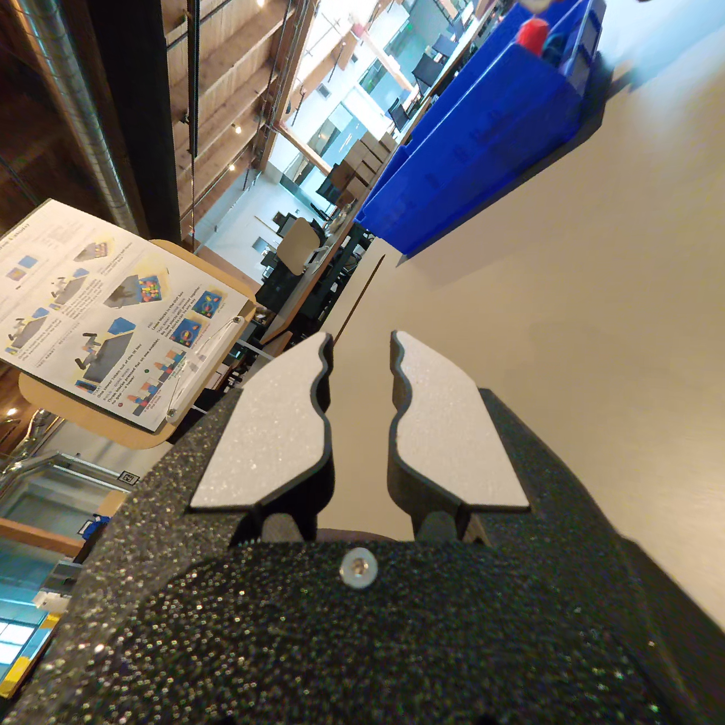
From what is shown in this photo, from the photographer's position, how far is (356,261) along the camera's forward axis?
15.265ft

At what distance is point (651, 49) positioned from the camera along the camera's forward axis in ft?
0.888

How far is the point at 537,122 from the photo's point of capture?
0.289m

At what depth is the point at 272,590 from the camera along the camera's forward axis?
0.155 ft

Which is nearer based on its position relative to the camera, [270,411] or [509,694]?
[509,694]

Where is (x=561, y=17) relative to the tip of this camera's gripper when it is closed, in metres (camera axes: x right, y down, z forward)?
(0.233, -0.394, 0.212)

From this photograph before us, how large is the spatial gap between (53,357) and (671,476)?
70.5 centimetres

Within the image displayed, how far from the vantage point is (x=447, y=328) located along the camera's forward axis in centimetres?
28.6

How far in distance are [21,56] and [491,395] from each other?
400.4cm

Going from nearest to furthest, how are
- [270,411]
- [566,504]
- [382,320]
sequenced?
[566,504]
[270,411]
[382,320]

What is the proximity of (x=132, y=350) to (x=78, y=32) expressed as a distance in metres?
3.271

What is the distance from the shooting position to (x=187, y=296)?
0.552 meters

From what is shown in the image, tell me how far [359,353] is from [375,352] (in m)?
0.044

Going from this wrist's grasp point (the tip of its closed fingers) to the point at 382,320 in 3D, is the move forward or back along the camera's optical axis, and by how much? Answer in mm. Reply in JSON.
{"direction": "forward", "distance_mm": 288}

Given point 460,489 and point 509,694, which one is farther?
point 460,489

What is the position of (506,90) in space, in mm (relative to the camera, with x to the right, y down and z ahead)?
(130, -245, 273)

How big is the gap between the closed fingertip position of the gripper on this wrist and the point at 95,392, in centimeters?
54.5

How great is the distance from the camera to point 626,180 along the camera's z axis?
20.9 centimetres

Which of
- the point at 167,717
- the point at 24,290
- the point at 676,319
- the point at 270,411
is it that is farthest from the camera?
the point at 24,290

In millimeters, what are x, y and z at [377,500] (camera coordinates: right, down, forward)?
(11, 104, 230)

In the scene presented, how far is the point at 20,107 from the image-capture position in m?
2.545

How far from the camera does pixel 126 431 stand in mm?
488

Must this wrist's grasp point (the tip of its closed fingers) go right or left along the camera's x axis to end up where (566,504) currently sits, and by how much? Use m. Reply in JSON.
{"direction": "right", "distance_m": 0.043}

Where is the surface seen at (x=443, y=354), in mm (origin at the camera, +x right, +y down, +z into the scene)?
(71, -7, 268)

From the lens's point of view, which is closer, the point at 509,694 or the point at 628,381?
the point at 509,694

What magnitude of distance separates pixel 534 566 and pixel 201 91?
6275mm

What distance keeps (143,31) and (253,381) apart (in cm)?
327.5
